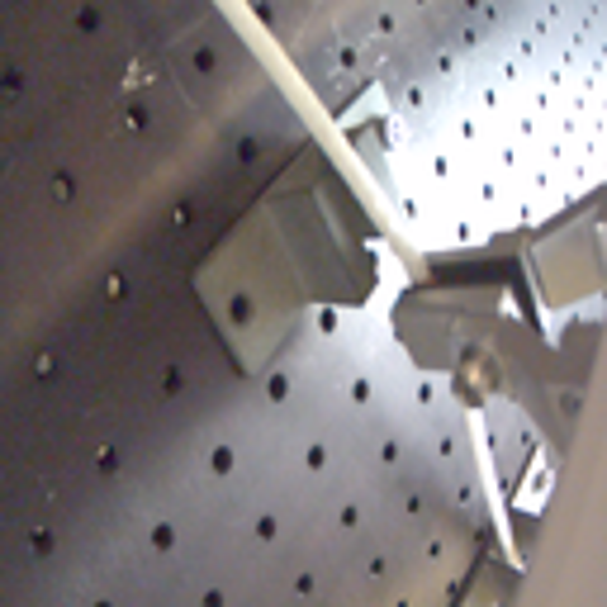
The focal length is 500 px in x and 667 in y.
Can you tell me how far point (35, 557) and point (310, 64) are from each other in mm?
137

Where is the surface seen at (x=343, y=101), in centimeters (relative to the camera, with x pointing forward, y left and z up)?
(16.3, -1.2, 5.2)

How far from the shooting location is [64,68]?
0.364 feet

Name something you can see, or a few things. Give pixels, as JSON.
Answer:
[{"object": "cable", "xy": [320, 130]}]

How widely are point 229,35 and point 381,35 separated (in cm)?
6.3

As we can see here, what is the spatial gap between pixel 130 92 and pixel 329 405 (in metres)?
0.10

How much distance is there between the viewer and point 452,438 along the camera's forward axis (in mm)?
204

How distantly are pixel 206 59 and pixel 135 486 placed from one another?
0.10m

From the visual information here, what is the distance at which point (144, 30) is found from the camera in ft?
0.40

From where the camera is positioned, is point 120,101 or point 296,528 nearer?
point 120,101

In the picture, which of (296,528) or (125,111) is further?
(296,528)

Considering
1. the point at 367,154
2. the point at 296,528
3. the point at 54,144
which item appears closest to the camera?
the point at 54,144

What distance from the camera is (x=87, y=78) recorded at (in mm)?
115

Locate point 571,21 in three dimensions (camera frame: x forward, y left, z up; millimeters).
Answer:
(273, -170, 139)

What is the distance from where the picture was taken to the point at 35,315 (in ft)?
0.36

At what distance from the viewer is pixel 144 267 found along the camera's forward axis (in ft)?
0.41

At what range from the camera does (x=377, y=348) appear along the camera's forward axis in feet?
0.58

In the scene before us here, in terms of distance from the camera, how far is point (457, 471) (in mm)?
207
